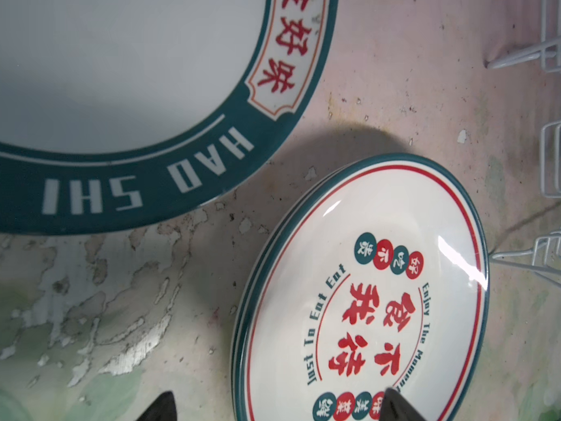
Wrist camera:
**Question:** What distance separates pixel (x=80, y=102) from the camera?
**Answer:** 8.9 centimetres

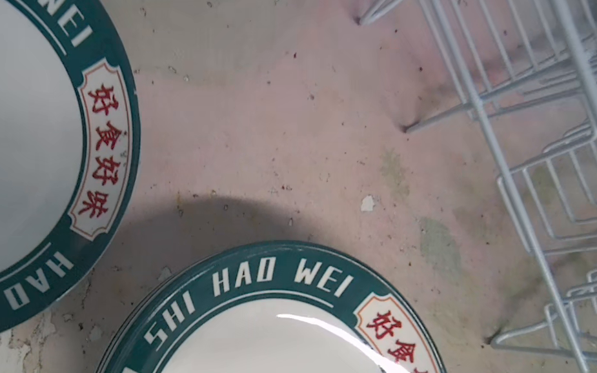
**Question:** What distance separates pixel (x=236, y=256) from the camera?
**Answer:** 19.9 centimetres

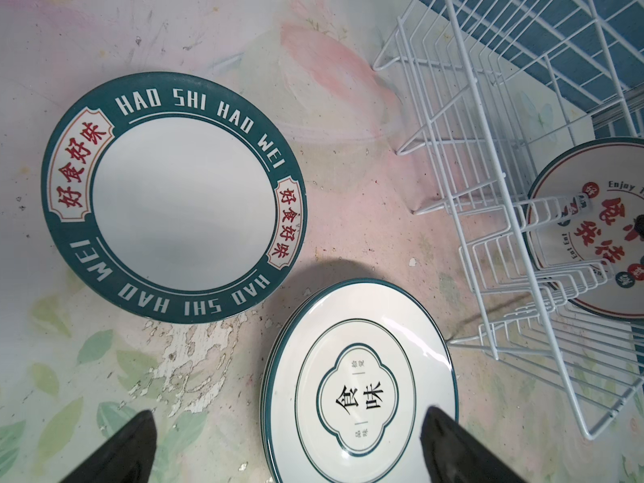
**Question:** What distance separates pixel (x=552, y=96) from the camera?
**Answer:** 62.6 centimetres

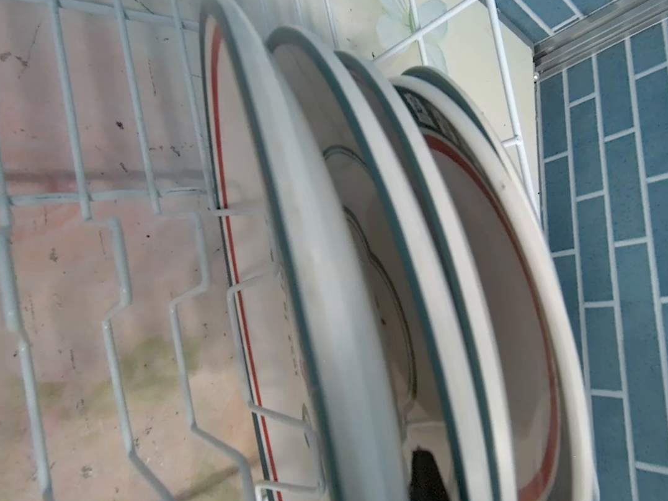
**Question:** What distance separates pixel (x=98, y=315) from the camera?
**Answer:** 20.9 centimetres

